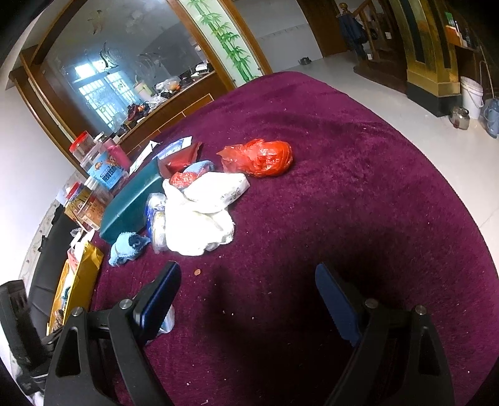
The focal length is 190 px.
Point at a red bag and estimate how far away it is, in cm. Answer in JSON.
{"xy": [258, 159], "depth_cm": 18.1}
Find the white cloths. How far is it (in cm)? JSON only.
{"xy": [199, 218], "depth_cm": 17.1}
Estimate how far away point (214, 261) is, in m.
0.166
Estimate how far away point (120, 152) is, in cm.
53.7
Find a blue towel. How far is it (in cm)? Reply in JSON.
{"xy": [128, 246], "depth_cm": 20.8}
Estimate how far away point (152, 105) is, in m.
0.967
